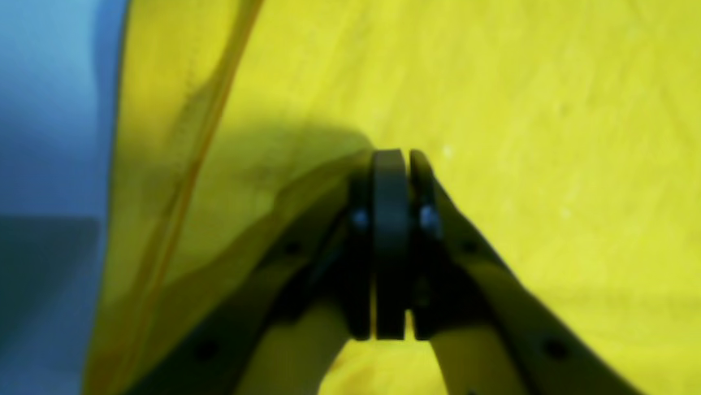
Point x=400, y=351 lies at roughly 13.0 cm from the camera.
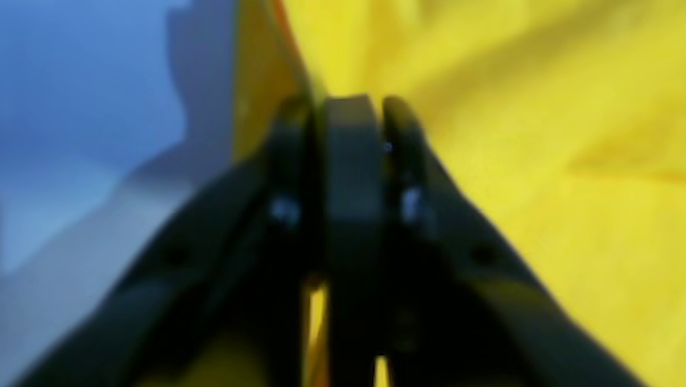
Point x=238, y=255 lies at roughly 8.8 cm from the camera.
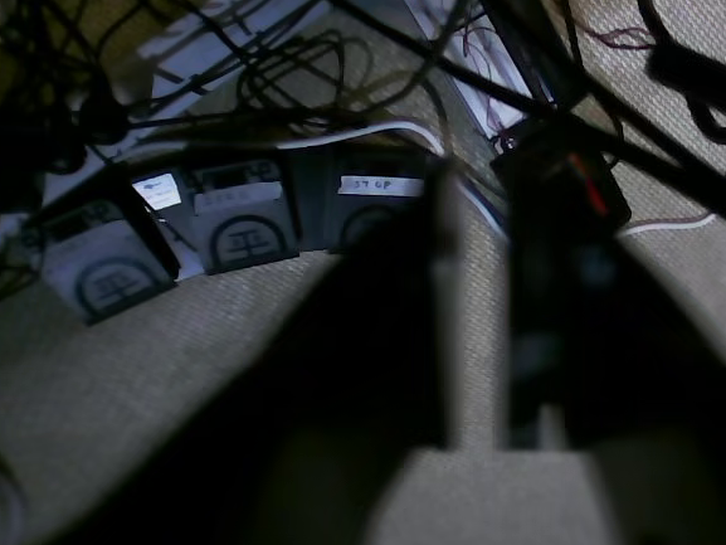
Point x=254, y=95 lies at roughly 64.3 cm from the camera.
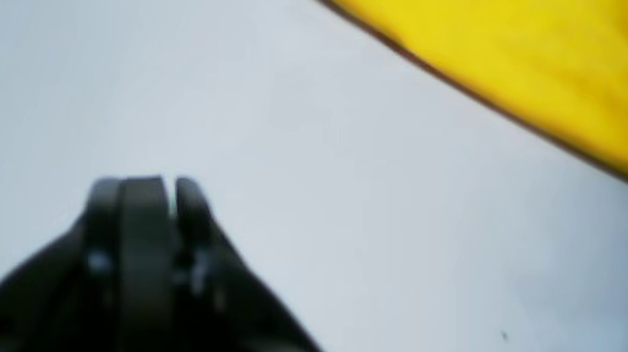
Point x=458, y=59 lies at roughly 27.7 cm from the camera.
